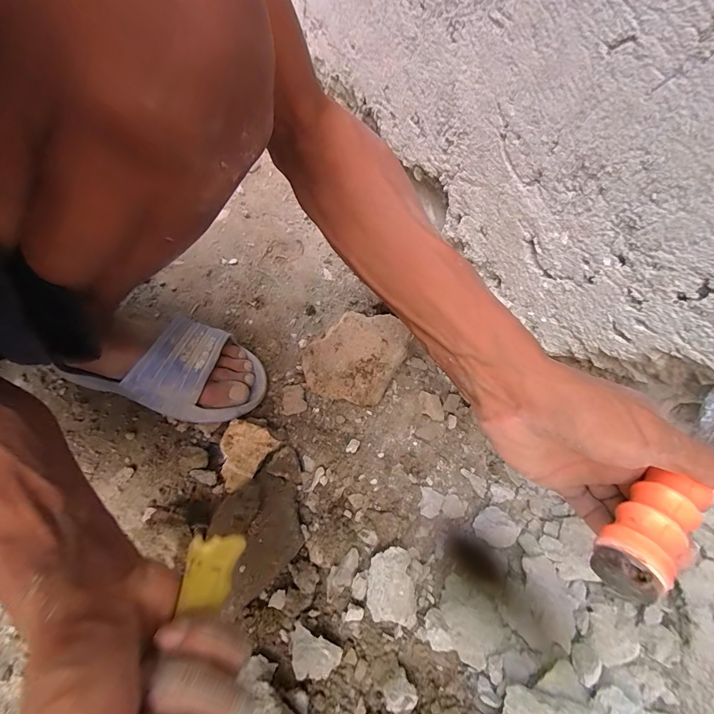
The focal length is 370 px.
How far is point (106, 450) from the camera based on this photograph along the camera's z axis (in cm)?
39.9

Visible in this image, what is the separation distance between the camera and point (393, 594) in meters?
0.297

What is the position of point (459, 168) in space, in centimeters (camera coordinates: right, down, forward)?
(11.5, -21.2, 41.6)

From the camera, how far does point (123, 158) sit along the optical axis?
15.9cm

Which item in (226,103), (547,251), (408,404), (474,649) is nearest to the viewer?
(226,103)

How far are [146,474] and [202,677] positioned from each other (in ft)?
0.890

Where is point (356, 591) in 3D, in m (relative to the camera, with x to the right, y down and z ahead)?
(-0.001, 0.193, 0.305)

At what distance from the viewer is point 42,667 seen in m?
0.147

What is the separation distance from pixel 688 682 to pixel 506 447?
24.7 cm

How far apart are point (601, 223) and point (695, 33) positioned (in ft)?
0.367

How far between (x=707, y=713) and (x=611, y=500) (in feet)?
0.578

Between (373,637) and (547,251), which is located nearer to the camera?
(373,637)

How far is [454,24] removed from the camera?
359mm

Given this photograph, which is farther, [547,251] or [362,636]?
[547,251]

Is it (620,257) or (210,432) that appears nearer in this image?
(620,257)

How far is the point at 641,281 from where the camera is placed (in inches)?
10.76

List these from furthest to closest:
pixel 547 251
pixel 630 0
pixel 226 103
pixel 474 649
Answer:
pixel 547 251
pixel 474 649
pixel 630 0
pixel 226 103

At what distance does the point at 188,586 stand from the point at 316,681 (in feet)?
0.570

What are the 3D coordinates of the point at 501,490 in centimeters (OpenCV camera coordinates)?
(14.5, 13.4, 37.2)

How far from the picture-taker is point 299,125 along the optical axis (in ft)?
0.835

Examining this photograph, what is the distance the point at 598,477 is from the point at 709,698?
0.200 meters

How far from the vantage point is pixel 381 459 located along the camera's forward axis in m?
0.373

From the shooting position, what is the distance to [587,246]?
305 millimetres
